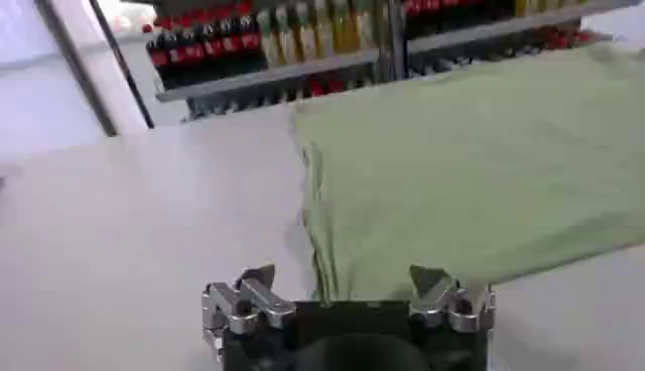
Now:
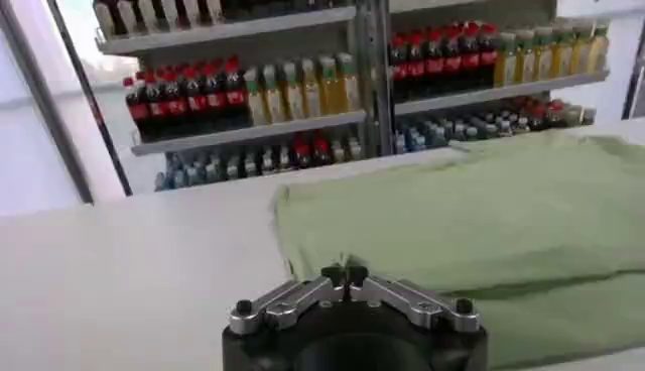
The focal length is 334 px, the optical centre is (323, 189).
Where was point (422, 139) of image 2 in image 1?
hidden
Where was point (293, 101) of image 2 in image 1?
[306, 42]
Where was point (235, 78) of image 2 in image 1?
[248, 21]
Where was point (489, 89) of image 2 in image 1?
[510, 18]
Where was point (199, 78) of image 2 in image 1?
[213, 22]
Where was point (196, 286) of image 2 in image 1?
[217, 187]
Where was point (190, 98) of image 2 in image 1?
[207, 43]
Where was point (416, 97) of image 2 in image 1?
[431, 32]
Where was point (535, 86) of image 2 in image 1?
[563, 13]
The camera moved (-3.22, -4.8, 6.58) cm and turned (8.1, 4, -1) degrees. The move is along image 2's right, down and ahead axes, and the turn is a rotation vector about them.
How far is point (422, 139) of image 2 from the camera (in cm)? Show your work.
Match in image 1: hidden, so can't triangulate
Depth ≈ 137.8 cm
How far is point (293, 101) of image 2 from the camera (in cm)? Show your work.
Match in image 1: (306, 42)
Lens distortion: small
With the camera's turn undone = (306, 42) rotated by (-8.1, -4, 1) degrees = (286, 94)
Disparity in x = 286 − 293 = -7 px, too small to triangulate
Depth ≈ 125.7 cm
